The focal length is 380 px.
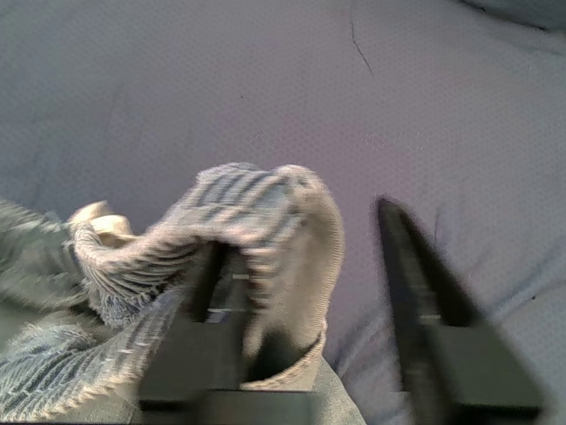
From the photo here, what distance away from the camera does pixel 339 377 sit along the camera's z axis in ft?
1.25

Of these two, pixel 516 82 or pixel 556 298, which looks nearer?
pixel 556 298

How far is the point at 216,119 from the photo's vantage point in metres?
0.46

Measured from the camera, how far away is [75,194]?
40.6cm

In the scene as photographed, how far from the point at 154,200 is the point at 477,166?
0.39 metres

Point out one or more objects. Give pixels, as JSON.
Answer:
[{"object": "waistband", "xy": [258, 201]}]

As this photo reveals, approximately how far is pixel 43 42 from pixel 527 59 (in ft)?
2.19

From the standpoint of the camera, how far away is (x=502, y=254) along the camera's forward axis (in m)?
0.43

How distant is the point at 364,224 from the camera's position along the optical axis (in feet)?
1.43

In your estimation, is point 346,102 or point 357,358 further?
point 346,102

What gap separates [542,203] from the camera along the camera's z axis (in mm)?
462

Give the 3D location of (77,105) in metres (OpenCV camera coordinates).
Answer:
(-0.244, -0.127, 0.449)

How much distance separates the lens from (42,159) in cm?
41.8

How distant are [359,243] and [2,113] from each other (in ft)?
1.43

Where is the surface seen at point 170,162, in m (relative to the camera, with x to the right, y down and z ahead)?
(-0.129, -0.057, 0.434)

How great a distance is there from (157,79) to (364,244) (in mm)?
324

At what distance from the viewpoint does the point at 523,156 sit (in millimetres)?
487
